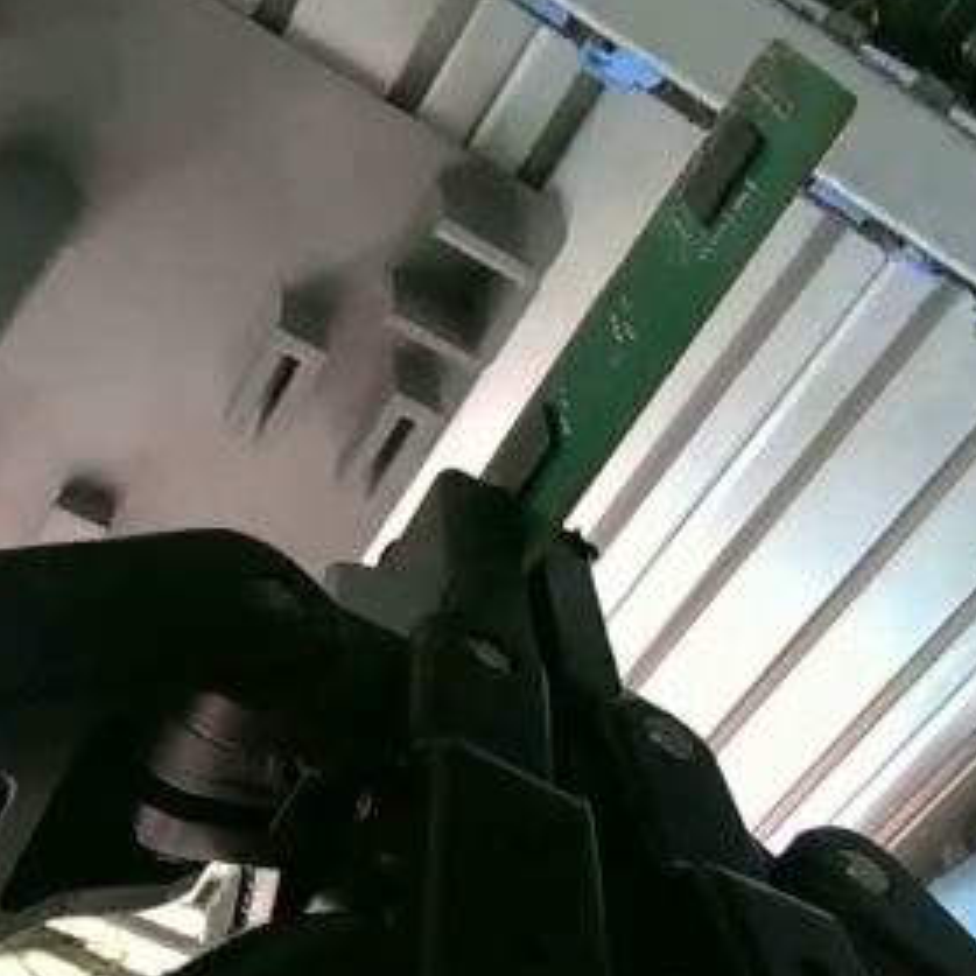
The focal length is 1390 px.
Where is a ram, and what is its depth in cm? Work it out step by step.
Position in the image: (694, 253)
Opposite edges: (523, 507), (816, 68)
Size in the image = √((816 - 523)² + (507 - 68)²) = 528 px
Real size ≈ 5.7 cm
Distance = focal length · real size / size in the image = 1390 · 5.7 / 528 = 15.0 cm
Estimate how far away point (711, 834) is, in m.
0.120
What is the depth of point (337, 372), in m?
0.395
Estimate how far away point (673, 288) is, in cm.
15.5
